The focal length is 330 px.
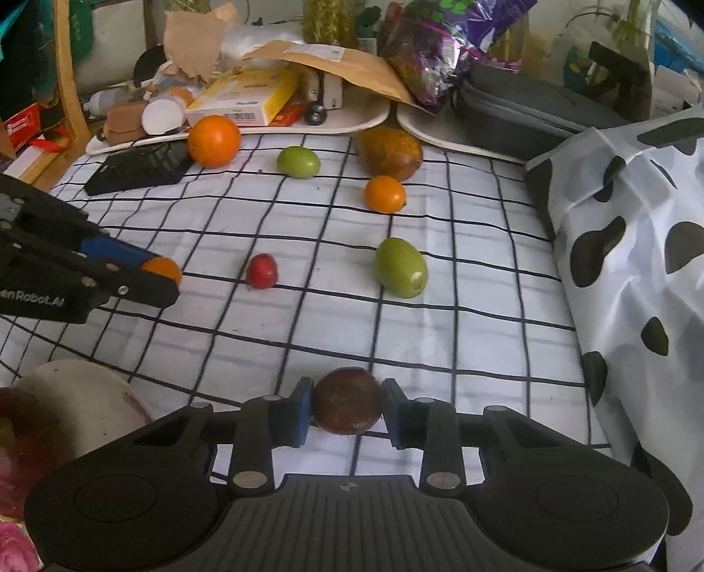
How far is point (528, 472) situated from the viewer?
0.05 m

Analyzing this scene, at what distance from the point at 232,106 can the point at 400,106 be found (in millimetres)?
183

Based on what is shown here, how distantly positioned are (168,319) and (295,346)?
3.51 inches

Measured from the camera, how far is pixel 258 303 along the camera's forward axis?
0.20 metres

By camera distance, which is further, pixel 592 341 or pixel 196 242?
pixel 196 242

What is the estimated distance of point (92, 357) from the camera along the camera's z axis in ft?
0.58

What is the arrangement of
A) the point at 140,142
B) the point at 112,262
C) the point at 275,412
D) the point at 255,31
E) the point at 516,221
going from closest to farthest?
the point at 275,412
the point at 112,262
the point at 516,221
the point at 140,142
the point at 255,31

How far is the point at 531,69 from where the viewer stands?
0.34 m

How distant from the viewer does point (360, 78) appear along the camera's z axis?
26.0cm

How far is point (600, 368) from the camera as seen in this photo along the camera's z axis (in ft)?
0.53

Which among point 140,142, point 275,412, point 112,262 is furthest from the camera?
point 140,142

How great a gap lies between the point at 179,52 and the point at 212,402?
0.40 m

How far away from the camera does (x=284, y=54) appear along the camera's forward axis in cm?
24.4

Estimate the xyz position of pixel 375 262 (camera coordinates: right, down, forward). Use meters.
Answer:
(0.016, -0.027, 0.200)

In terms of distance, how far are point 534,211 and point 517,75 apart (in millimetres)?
164

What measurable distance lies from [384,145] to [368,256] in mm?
102

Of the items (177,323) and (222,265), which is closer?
(177,323)

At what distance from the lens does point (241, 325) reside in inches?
7.46

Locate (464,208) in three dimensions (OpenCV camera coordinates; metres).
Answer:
(0.091, -0.078, 0.241)

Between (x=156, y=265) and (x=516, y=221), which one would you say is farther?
(x=516, y=221)

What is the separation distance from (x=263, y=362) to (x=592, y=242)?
0.741 feet

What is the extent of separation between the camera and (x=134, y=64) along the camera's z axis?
22.73 inches

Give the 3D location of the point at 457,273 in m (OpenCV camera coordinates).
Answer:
(0.071, -0.021, 0.207)
